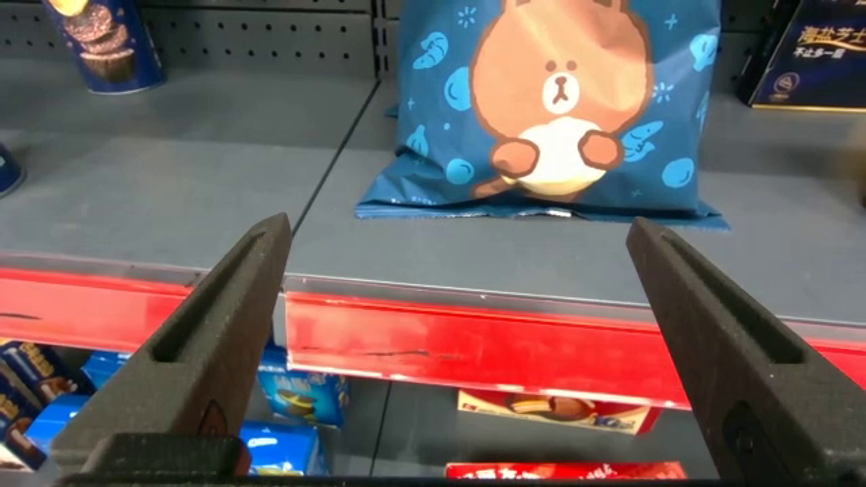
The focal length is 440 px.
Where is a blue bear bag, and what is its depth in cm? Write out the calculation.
Location: (555, 87)
Edges: (398, 112), (705, 112)
Span in the image = 705 − 398 = 307 px
Real span ≈ 15.4 cm
Distance = focal length × real span ÷ span in the image = 440 × 15.4 ÷ 307 = 22.1 cm
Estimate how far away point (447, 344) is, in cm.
20.9
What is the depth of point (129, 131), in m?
0.348
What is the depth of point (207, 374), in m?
0.073
